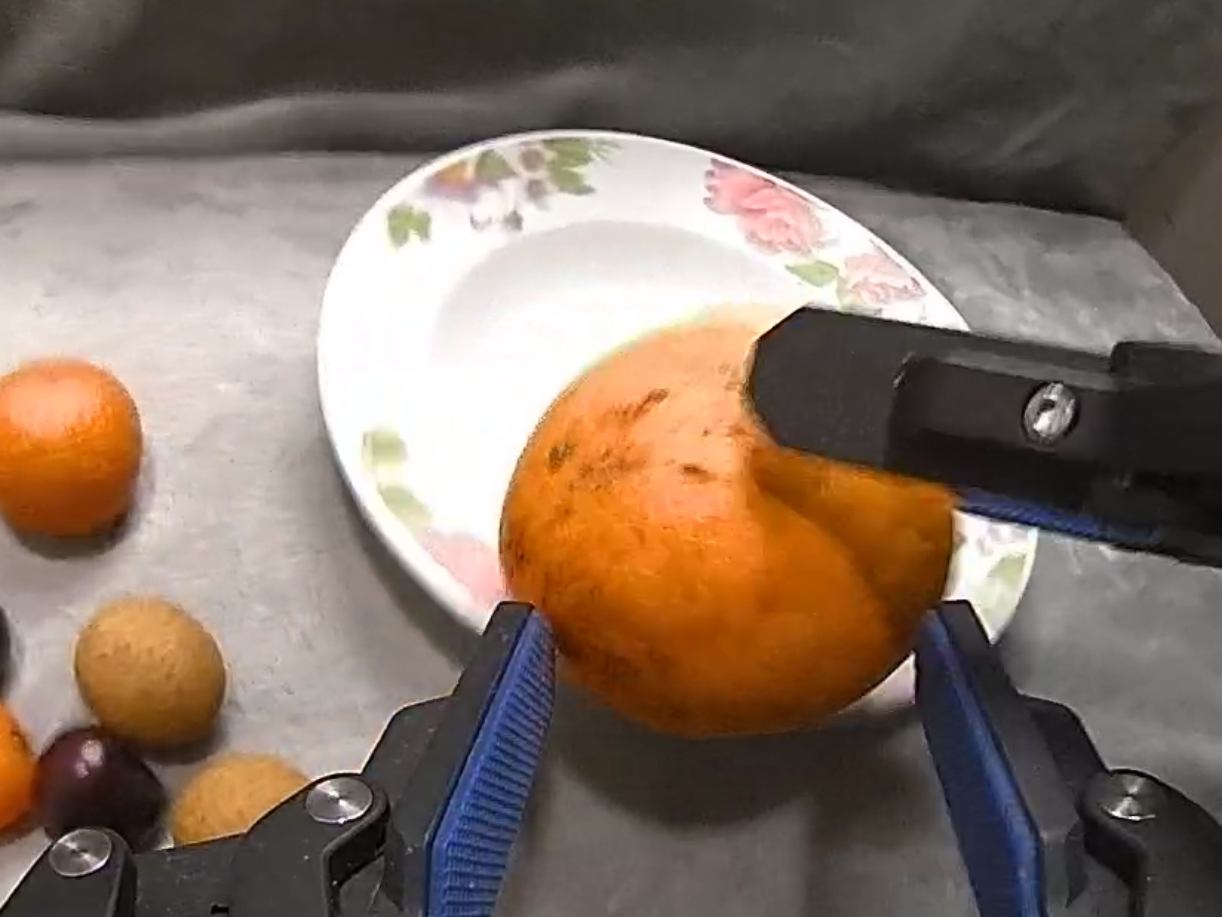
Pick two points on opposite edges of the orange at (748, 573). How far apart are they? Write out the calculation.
Physical size: about 5.9 cm
Endpoints: (563, 393), (866, 689)
Size in the image = sqrt((866 - 563)^2 + (689 - 393)^2) = 424 px
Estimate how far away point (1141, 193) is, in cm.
46.2
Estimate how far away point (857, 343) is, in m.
0.107
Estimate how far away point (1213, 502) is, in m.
0.076
